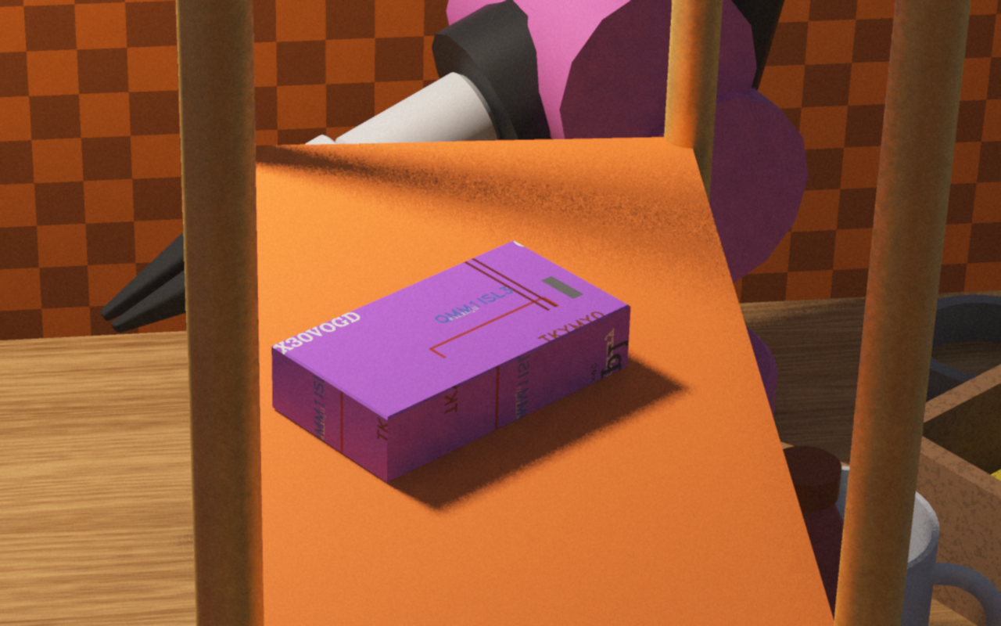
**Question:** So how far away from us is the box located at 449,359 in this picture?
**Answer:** 1.10 metres.

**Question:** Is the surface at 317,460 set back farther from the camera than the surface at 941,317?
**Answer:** No.

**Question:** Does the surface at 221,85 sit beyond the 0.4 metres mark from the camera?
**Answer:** Yes.

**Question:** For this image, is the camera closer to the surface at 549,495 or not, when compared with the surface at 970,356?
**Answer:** Yes.

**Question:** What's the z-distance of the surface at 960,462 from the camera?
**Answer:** 1.47 metres.

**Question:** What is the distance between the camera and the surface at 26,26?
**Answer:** 1.75 metres.

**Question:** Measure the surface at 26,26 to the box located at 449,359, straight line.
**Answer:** 0.72 metres.

